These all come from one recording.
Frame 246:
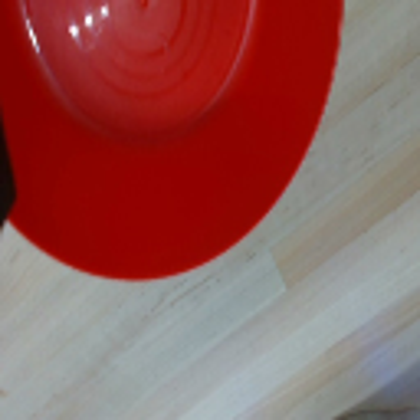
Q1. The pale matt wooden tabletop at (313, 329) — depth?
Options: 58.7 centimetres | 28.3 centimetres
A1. 28.3 centimetres

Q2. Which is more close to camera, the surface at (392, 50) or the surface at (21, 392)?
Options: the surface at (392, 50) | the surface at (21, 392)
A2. the surface at (392, 50)

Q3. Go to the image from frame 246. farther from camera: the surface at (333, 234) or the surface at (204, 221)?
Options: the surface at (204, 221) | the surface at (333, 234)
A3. the surface at (333, 234)

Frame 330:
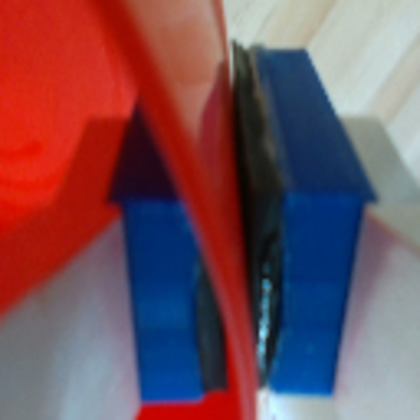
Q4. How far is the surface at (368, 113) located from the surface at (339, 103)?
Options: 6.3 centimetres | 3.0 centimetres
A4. 3.0 centimetres

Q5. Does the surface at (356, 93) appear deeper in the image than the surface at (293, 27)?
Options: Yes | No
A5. Yes

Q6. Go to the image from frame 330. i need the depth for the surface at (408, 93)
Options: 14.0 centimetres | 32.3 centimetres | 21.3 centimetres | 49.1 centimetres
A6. 32.3 centimetres

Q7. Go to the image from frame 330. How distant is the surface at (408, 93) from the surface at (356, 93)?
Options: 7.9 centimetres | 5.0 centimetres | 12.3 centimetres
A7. 5.0 centimetres

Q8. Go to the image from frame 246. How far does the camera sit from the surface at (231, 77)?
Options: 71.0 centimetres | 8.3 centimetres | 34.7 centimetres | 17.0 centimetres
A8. 17.0 centimetres

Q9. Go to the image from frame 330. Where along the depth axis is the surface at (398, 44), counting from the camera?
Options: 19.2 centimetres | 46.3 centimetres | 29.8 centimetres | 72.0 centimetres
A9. 29.8 centimetres

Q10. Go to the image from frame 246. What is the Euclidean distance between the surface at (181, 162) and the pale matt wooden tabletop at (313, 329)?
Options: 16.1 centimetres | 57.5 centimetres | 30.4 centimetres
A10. 16.1 centimetres

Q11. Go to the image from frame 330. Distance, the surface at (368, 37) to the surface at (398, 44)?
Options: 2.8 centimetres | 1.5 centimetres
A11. 2.8 centimetres

